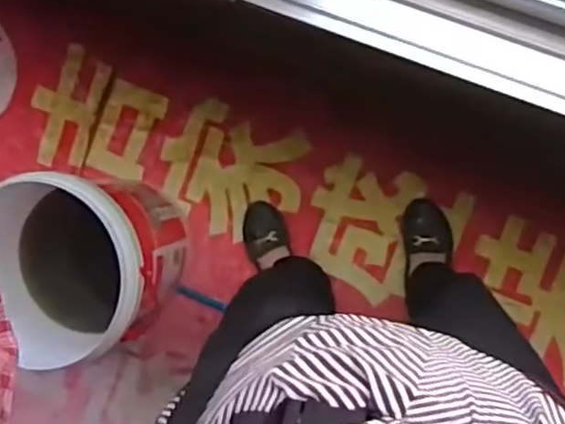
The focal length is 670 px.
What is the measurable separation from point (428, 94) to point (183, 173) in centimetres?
48.8

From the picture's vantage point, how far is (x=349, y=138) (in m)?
1.25

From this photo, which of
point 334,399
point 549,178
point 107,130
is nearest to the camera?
point 334,399

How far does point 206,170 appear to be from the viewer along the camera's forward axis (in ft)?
4.27

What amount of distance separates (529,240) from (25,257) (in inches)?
35.89

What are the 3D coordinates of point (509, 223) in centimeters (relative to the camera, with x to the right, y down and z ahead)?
(42.2, 2.0, 122.4)

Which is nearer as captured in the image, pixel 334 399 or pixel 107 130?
pixel 334 399

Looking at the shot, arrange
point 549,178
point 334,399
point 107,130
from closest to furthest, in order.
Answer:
point 334,399, point 549,178, point 107,130

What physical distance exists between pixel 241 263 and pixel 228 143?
0.768 feet

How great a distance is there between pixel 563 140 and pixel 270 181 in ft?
1.79

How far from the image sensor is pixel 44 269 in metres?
1.24

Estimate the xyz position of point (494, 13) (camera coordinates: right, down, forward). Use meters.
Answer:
(0.208, -0.195, 0.643)

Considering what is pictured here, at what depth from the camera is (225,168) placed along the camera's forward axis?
1.29 metres

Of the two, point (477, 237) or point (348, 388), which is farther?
point (477, 237)

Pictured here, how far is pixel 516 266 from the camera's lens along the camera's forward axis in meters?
1.23

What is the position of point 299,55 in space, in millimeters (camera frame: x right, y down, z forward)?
(34, -287, 1218)

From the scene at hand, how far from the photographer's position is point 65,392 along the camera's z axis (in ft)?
4.51

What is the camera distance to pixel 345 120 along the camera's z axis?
1.24 meters

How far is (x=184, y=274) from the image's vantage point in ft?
4.35

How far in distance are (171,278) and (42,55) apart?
19.75 inches

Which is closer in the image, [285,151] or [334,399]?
[334,399]

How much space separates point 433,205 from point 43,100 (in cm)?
79.2

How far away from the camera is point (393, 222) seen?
1.26m
